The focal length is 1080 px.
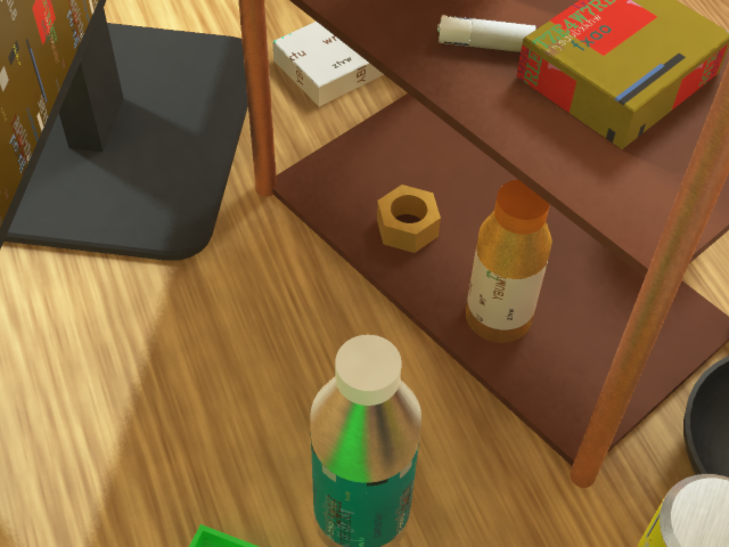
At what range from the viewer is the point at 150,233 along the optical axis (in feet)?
2.386

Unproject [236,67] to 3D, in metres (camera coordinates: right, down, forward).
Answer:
(-0.098, -0.157, 0.826)

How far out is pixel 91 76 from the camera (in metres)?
0.727

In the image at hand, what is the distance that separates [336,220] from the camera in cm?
74.1

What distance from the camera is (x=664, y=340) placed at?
0.688 metres

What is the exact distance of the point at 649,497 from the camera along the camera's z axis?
2.065 ft

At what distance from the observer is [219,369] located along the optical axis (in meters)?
0.676

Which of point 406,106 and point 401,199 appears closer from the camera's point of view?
point 401,199

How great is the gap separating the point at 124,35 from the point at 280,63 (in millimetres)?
125

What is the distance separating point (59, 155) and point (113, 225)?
7.8cm

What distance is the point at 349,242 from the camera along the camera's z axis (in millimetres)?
730

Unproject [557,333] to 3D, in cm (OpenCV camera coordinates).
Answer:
(12.4, 3.8, 68.9)

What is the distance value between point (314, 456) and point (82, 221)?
0.936 ft

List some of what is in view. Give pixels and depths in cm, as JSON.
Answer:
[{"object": "bottle", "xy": [365, 447], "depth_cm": 50.5}, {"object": "nut", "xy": [412, 206], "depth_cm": 73.9}, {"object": "box", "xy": [622, 62], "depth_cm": 52.5}, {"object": "battery", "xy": [482, 33], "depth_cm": 55.8}]

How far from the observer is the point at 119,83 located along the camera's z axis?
0.788 meters

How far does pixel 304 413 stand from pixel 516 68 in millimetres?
245

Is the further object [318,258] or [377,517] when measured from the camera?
[318,258]
